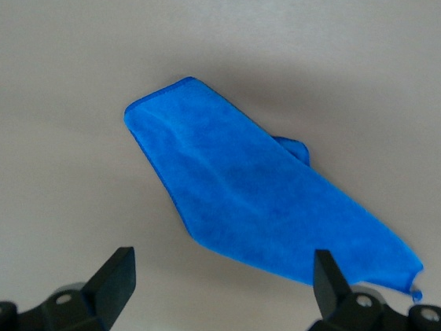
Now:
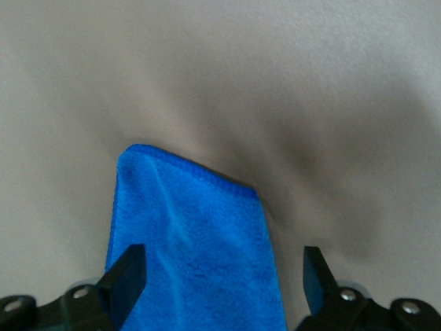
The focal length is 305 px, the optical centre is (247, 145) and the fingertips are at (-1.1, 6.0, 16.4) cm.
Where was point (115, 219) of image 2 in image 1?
[147, 154]
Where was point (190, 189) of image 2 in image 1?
[165, 101]
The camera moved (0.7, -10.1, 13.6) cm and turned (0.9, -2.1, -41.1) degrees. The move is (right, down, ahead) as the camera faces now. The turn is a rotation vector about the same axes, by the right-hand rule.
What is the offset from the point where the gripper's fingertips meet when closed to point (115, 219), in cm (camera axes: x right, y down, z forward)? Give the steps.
Match in image 1: (147, 154)
Lens distortion: small
Without the rotation = (147, 154) rotated by (-0.9, 2.1, 41.1) degrees = (175, 95)
Disparity in y = 95 - 219 = -124 px
Pixels from centre = 95 - 145 = -50 px
Depth = (focal length × move down - pixels from centre × move ahead) / disparity = (305 × (-10.1) - (-50) × 13.6) / (-124) = (-3080.5 - (-680)) / (-124) = -2400.5 / (-124) = 19.4 cm
Right of the camera = (x - centre x) × depth / focal length = (115 - 247) × 19.4 / 305 = -8.4 cm
Down from the camera = (y - centre y) × depth / focal length = (219 - 145) × 19.4 / 305 = 4.7 cm
From the fingertips = (right, down, depth) - fingertips = (-8.4, 4.7, 19.4) - (-1.1, 6.0, 16.4) = (-7.3, -1.3, 3.0) cm
Between the fingers? no
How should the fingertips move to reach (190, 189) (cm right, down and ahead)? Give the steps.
Match in image 1: (165, 101)
Lens distortion: small
Without the rotation = (165, 101) rotated by (-0.9, 2.1, 41.1) degrees = (223, 67)
Disparity in y = 67 - 189 = -122 px
Pixels from centre = 67 - 145 = -78 px
Depth = (focal length × move down - pixels from centre × move ahead) / disparity = (305 × (-10.1) - (-78) × 13.6) / (-122) = (-3080.5 - (-1060.8)) / (-122) = -2019.7 / (-122) = 16.6 cm
Right of the camera = (x - centre x) × depth / focal length = (190 - 247) × 16.6 / 305 = -3.1 cm
Down from the camera = (y - centre y) × depth / focal length = (189 - 145) × 16.6 / 305 = 2.4 cm
From the fingertips = (right, down, depth) - fingertips = (-3.1, 2.4, 16.6) - (-1.1, 6.0, 16.4) = (-2.0, -3.6, 0.2) cm
Between the fingers? no
